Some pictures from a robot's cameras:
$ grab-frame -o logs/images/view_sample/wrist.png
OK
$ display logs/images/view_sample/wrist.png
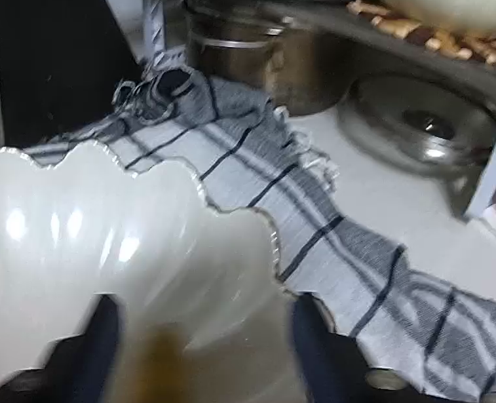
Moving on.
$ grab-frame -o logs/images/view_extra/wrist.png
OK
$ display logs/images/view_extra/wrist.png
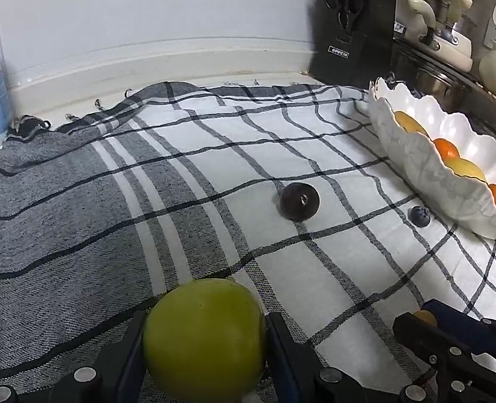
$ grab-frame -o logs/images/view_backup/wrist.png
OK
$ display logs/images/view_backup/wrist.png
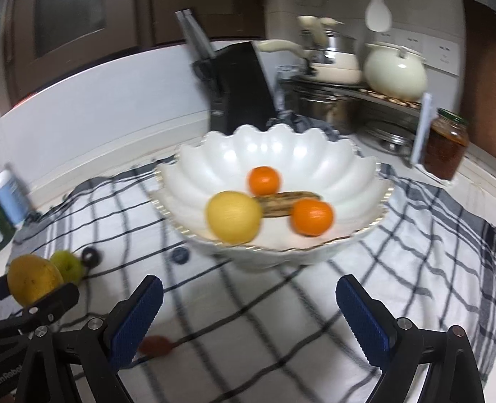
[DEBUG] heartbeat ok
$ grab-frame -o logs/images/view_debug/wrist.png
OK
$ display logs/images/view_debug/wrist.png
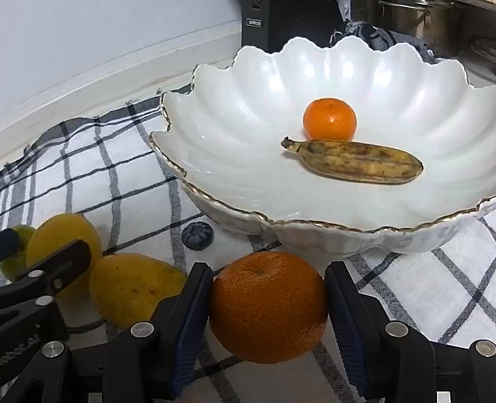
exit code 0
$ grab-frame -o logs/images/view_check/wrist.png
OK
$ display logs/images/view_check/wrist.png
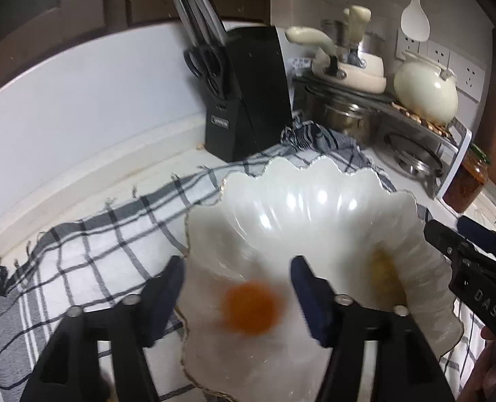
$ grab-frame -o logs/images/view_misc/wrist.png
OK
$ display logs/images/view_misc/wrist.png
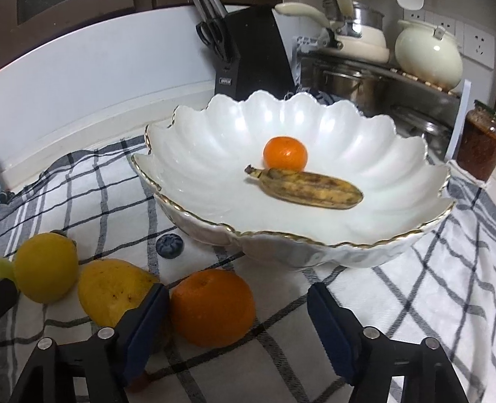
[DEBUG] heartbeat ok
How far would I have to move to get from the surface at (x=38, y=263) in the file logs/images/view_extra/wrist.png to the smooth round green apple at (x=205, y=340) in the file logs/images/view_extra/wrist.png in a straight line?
133 mm.
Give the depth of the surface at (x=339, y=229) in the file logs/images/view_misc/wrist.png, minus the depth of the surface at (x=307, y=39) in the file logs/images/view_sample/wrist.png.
-178 mm.
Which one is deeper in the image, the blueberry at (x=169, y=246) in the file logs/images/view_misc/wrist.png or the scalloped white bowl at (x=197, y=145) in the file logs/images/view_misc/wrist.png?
The scalloped white bowl.
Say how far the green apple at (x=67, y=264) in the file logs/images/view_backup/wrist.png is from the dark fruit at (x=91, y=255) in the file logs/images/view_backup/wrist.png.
38 mm.
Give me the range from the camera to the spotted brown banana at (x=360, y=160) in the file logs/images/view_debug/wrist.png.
211 mm.
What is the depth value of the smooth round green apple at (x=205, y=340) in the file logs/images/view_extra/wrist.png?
81 mm.
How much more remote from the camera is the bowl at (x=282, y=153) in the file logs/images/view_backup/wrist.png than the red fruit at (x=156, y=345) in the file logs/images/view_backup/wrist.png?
226 mm.
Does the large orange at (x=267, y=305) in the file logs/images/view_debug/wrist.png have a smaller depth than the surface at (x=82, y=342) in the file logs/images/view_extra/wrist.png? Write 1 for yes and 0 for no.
1
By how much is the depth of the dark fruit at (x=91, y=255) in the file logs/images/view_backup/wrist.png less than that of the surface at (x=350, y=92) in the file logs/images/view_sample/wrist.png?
159 mm.
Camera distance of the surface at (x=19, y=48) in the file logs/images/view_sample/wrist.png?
287 mm.
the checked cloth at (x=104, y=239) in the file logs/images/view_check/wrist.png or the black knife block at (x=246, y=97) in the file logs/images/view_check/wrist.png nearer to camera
The checked cloth.
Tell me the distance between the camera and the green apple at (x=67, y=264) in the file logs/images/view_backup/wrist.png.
185 mm.
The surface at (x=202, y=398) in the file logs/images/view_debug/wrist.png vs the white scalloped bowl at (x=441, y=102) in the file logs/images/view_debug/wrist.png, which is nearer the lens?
The surface at (x=202, y=398) in the file logs/images/view_debug/wrist.png.
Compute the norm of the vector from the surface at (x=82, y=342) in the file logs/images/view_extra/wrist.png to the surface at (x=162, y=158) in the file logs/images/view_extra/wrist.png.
169 mm.
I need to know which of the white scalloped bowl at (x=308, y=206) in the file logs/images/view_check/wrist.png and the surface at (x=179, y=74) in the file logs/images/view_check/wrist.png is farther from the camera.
The surface at (x=179, y=74) in the file logs/images/view_check/wrist.png.
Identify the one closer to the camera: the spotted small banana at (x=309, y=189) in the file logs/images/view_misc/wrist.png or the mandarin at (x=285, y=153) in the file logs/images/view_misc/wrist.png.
The spotted small banana.
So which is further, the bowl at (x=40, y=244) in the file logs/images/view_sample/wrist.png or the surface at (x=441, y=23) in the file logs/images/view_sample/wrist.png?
The surface at (x=441, y=23) in the file logs/images/view_sample/wrist.png.
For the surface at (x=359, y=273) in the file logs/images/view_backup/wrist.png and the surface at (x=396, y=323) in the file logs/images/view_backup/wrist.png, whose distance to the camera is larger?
The surface at (x=359, y=273) in the file logs/images/view_backup/wrist.png.
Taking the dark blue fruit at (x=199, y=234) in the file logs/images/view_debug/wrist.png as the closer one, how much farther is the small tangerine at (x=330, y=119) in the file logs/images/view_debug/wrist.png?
34 mm.
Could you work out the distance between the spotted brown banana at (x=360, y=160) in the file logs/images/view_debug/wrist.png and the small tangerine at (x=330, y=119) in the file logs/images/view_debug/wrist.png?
52 mm.
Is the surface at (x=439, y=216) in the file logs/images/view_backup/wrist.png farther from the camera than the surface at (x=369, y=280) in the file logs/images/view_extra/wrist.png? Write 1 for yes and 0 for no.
1
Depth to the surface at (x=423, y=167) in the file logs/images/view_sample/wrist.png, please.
374 mm.
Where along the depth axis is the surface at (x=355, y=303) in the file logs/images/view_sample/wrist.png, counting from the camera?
241 mm.
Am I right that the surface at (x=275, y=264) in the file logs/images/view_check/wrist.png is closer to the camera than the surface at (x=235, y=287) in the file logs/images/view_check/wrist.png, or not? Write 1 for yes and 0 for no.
0
